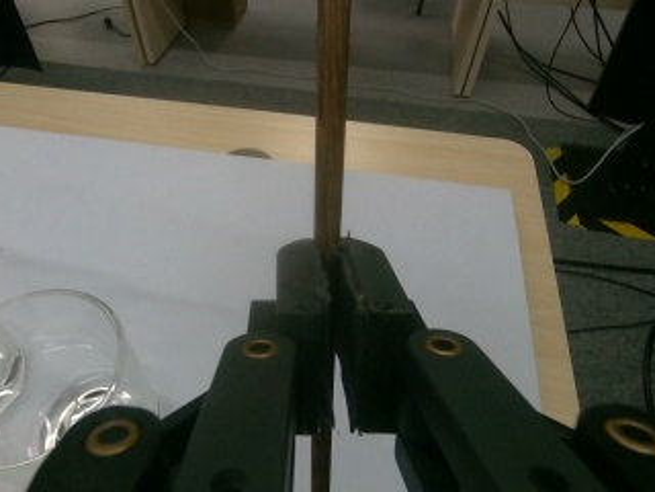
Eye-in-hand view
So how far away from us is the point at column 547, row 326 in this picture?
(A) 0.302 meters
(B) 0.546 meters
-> A
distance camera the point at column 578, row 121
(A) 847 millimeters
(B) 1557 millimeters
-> B
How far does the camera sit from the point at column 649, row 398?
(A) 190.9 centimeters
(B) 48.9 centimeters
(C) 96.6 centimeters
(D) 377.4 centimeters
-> C
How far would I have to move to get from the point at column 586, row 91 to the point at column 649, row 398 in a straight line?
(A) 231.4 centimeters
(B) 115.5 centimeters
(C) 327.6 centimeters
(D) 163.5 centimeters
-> B
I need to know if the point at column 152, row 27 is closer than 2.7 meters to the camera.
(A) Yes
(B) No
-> A
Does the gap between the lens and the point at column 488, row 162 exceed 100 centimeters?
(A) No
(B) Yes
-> A
